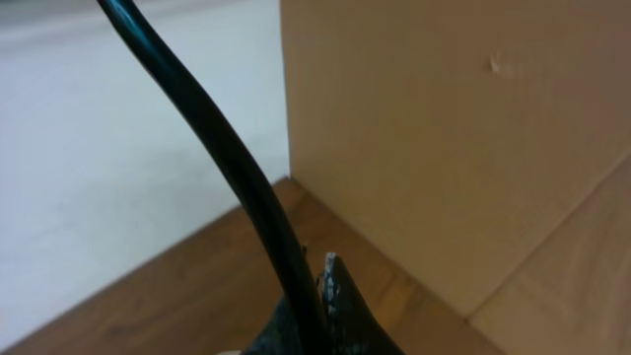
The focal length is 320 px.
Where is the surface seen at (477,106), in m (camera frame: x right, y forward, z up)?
(0.164, 0.315, 0.069)

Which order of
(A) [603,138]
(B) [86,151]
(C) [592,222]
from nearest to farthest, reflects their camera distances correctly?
1. (A) [603,138]
2. (C) [592,222]
3. (B) [86,151]

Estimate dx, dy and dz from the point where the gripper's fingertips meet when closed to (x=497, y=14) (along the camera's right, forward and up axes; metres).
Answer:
(0.156, 0.172, 0.171)

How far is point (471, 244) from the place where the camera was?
402 mm

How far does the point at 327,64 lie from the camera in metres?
0.44

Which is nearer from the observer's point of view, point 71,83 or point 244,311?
point 71,83

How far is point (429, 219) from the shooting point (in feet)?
1.43

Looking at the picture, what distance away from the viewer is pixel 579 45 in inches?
9.36

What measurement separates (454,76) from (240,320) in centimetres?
42.6

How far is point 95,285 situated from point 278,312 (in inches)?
21.36

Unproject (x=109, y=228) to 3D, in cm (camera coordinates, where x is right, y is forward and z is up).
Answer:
(-28.7, 45.0, -7.4)

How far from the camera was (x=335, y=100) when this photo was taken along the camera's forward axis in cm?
46.3

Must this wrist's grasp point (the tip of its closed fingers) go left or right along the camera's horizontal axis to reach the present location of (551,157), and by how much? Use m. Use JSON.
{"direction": "right", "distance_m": 0.217}

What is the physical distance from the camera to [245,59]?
0.46 meters

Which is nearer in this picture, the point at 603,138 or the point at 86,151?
the point at 603,138

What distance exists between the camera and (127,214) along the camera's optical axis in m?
0.46

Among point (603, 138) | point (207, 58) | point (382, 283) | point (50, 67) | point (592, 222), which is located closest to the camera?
point (603, 138)

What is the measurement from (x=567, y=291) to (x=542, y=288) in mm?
23

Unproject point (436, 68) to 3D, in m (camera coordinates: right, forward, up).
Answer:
(0.128, 0.329, 0.111)

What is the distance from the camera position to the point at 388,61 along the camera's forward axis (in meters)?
0.37

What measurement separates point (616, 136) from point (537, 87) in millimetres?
67

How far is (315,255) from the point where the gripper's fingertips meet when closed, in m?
0.47

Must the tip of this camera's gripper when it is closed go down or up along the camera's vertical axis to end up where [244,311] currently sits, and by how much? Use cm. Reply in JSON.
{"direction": "down", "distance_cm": 16.8}

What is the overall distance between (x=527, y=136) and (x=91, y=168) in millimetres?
481

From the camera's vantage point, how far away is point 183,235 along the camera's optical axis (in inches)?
22.21

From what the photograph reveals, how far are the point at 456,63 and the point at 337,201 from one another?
1.093 ft

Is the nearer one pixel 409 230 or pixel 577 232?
pixel 577 232
